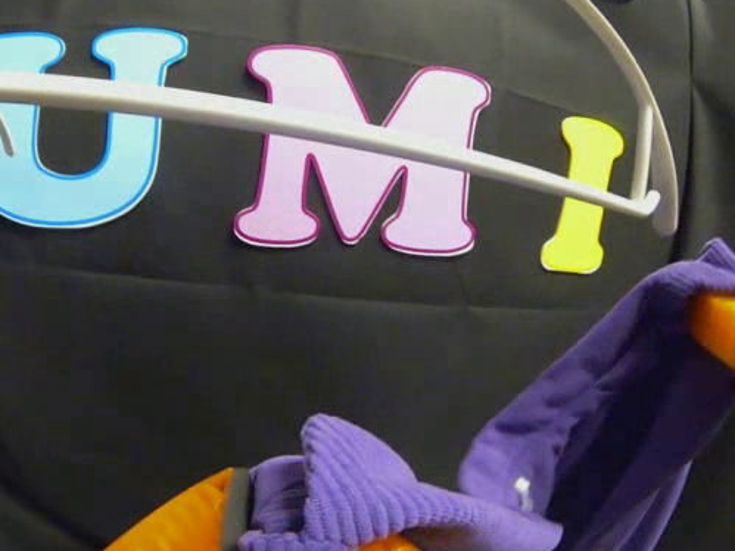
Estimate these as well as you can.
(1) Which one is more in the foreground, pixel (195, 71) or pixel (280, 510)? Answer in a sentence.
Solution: Pixel (280, 510) is closer to the camera.
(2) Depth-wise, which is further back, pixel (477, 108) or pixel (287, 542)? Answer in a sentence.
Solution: I'd go with pixel (477, 108).
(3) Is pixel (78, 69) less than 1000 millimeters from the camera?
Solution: yes
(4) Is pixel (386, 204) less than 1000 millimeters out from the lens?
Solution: yes
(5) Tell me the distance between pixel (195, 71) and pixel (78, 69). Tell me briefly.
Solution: Around 160 millimeters.
